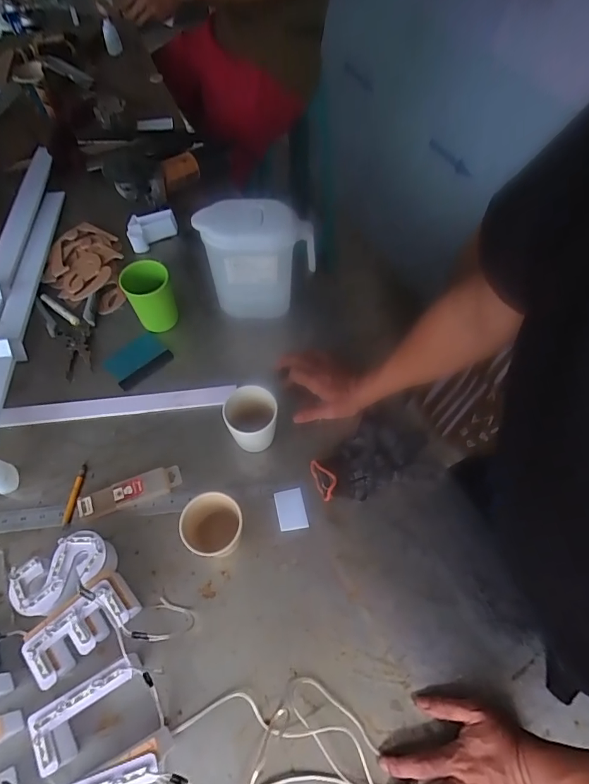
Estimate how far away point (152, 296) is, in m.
0.669
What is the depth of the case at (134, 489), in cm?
59.3
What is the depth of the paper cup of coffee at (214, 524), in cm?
53.5
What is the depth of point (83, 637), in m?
0.474
